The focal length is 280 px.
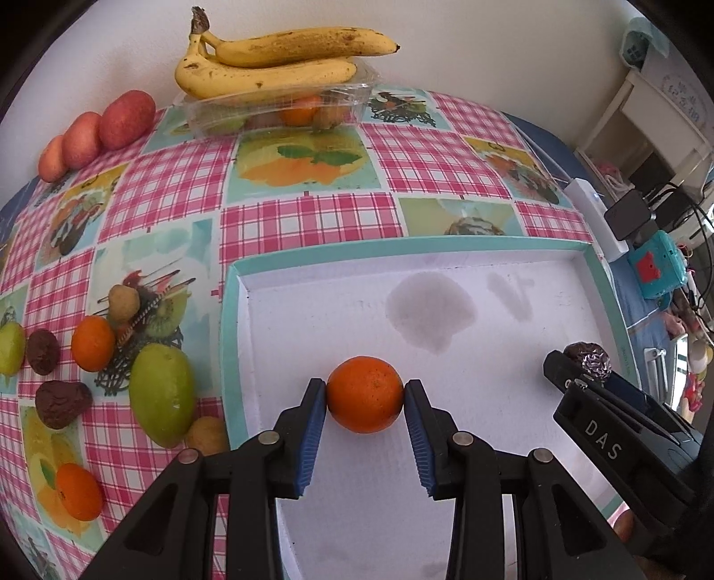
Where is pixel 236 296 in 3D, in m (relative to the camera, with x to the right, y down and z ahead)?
(-0.063, -0.009, 0.128)

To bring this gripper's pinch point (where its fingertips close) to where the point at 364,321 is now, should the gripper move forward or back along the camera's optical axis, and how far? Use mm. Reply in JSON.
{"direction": "forward", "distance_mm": 23}

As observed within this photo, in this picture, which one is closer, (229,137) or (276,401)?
(276,401)

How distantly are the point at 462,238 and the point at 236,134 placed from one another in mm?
225

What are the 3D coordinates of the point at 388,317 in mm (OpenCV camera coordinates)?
(15, 2, 156)

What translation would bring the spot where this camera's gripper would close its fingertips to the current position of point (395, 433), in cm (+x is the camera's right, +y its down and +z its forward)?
(1.8, 2.8, 0.3)

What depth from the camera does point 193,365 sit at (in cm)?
13.2

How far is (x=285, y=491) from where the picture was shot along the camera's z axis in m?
0.062

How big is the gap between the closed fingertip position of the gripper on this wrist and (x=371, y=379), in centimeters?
2.2

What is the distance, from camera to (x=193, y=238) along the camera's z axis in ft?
0.506

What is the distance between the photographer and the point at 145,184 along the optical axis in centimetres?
16.4

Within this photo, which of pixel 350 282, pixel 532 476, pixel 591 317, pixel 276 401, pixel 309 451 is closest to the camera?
pixel 532 476

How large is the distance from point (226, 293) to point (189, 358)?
5.2 cm

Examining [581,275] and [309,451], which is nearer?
[309,451]

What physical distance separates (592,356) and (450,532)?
137mm

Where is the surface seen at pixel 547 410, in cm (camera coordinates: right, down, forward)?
(12.9, 6.7, 15.0)

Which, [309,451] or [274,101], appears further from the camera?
[274,101]

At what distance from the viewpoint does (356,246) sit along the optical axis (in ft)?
0.460

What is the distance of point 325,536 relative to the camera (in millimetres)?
107

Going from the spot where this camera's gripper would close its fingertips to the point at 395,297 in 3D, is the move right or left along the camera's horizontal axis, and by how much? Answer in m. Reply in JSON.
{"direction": "right", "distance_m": 0.020}

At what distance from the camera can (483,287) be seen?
0.572 ft

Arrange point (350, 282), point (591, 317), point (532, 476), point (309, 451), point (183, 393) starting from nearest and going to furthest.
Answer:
1. point (532, 476)
2. point (309, 451)
3. point (183, 393)
4. point (350, 282)
5. point (591, 317)

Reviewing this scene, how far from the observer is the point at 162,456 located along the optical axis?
4.28 inches

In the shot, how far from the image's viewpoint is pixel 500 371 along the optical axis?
0.155 meters

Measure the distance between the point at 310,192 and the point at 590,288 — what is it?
25.6 centimetres

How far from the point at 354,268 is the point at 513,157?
0.280 metres

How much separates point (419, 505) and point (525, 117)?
577 mm
